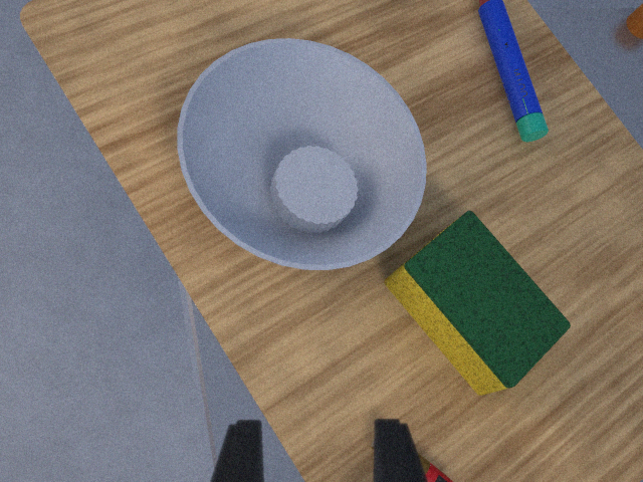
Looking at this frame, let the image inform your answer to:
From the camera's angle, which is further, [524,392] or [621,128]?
[621,128]

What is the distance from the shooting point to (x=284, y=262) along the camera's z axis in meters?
0.357

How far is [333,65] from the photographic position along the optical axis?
0.419 meters

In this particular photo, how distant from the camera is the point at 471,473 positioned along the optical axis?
1.277ft

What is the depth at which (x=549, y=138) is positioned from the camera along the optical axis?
490mm

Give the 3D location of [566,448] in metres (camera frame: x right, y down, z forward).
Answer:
(0.147, 0.124, 0.411)

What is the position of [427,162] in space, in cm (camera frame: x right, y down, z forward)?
(7.0, -5.2, 45.4)

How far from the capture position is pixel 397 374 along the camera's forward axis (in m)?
0.397

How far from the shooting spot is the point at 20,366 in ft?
3.825

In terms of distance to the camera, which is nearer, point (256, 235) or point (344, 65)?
point (256, 235)

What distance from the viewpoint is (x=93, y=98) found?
0.402m

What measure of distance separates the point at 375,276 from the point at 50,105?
1.130 meters

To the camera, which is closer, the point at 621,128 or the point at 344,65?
the point at 344,65

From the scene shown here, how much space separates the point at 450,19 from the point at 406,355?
0.256 metres

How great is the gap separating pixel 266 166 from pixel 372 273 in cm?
9.2

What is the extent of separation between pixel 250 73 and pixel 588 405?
0.291m

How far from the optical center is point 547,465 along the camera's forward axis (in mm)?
404

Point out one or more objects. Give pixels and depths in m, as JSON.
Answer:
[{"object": "bowl", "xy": [284, 115], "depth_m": 0.429}, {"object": "sponge", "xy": [478, 305], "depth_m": 0.383}, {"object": "marker", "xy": [512, 70], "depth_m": 0.480}, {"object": "cap", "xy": [313, 189], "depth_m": 0.397}]
